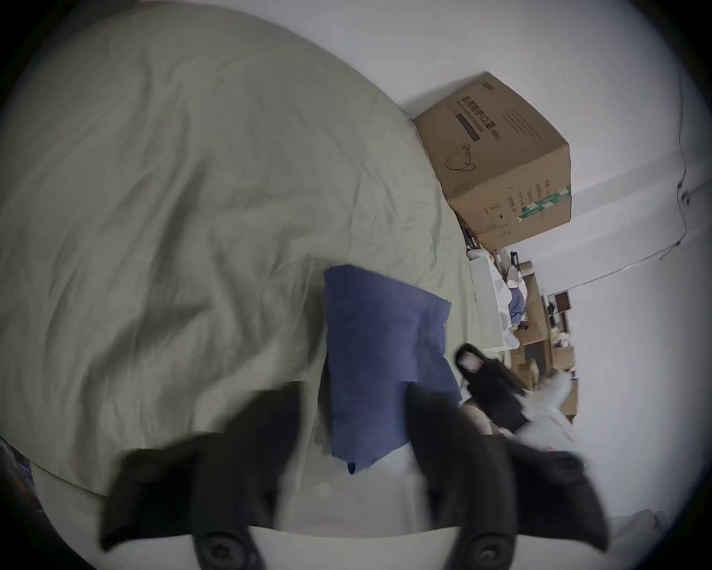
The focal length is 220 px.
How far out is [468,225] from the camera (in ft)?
2.66

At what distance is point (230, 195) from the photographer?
17.0 cm

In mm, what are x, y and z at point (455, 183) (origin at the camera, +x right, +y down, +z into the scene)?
(354, -364, 685)

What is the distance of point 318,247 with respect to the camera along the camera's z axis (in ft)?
0.74

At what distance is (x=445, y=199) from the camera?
678 millimetres

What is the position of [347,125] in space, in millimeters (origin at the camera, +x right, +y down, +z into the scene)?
(-16, -321, 370)

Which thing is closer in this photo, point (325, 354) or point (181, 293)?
point (181, 293)

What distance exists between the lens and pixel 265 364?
0.15 metres

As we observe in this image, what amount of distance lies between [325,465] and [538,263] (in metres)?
3.09

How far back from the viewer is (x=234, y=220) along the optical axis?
0.549 ft

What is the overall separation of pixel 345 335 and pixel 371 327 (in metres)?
0.02

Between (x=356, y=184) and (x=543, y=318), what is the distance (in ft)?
5.47

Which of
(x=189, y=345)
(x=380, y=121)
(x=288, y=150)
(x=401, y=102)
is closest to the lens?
(x=189, y=345)

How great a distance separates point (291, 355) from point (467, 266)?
0.59 meters

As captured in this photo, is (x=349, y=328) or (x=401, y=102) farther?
(x=401, y=102)

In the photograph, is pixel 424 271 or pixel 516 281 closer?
pixel 424 271

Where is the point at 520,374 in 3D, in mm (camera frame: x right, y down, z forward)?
(1150, 618, 1178)

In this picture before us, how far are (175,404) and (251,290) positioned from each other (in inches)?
4.07

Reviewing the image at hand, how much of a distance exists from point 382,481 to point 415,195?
0.53 m

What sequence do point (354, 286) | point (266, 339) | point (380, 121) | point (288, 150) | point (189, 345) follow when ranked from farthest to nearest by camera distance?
1. point (380, 121)
2. point (288, 150)
3. point (354, 286)
4. point (266, 339)
5. point (189, 345)

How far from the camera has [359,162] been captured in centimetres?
34.4

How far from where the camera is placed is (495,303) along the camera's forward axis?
0.55 meters

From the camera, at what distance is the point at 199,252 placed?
0.456 ft
